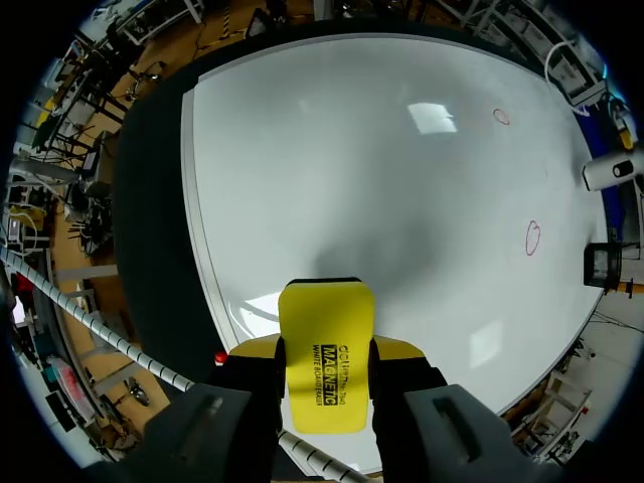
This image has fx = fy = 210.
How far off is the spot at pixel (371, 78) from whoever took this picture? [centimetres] 16.9
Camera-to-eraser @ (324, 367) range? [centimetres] 9.0
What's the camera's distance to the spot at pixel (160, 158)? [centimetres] 17.1
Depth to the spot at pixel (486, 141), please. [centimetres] 16.6
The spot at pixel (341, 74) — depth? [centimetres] 16.9
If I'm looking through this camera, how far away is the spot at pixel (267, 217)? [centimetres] 16.8
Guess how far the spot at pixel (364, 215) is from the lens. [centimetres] 16.7
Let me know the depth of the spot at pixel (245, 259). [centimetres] 16.8
